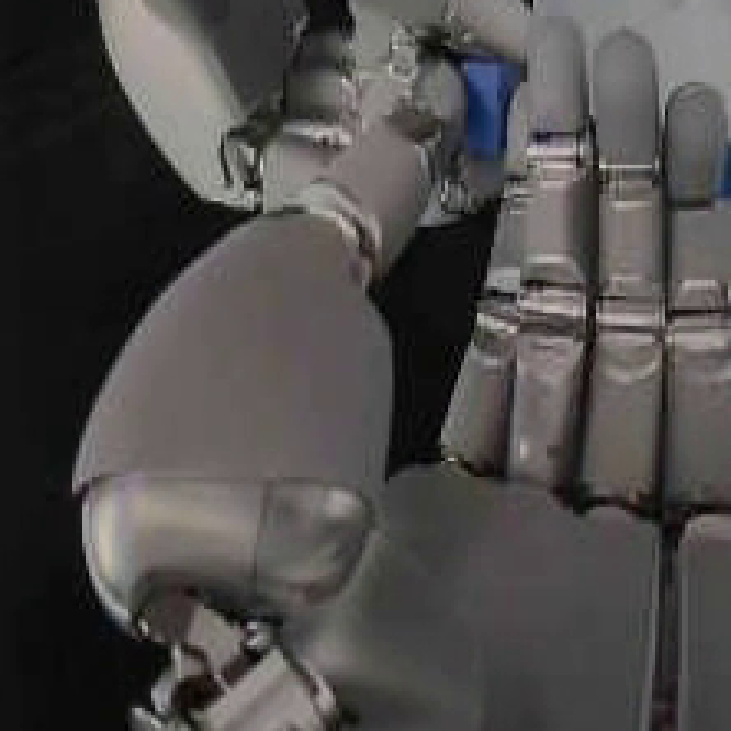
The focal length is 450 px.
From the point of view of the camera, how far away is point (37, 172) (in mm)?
955

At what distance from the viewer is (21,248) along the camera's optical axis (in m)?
0.886

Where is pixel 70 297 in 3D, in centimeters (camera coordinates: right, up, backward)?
(-60.7, 7.5, -82.2)

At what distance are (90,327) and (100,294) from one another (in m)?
0.058

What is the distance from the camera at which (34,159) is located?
97.6cm

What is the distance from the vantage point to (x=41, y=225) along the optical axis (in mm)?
898

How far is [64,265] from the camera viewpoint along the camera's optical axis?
2.791 feet

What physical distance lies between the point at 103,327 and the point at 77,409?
0.134 m

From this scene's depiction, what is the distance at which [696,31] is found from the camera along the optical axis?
0.517 feet

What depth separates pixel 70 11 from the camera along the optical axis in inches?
44.46

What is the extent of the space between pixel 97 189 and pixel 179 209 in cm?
25.6

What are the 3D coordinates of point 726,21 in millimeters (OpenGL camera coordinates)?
(168, 119, -136)

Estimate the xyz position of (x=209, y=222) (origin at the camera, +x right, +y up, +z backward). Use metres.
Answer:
(-0.304, 0.208, -0.821)

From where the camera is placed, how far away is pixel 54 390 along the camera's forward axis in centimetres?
76.2

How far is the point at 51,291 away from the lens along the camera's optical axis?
2.738 ft
